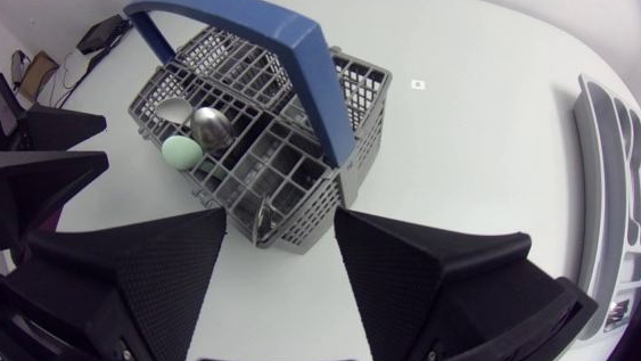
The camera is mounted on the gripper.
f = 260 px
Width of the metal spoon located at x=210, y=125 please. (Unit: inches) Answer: Somewhere near 1.3 inches.
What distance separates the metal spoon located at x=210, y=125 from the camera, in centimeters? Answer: I'd estimate 16.7 centimeters.
